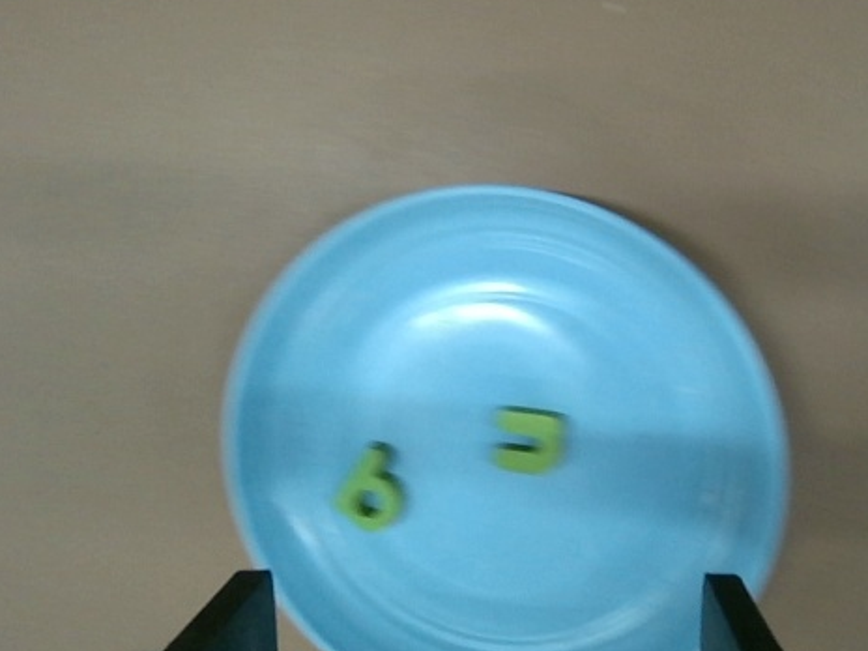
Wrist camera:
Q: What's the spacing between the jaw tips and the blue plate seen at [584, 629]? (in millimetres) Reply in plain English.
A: Estimated at 123mm.
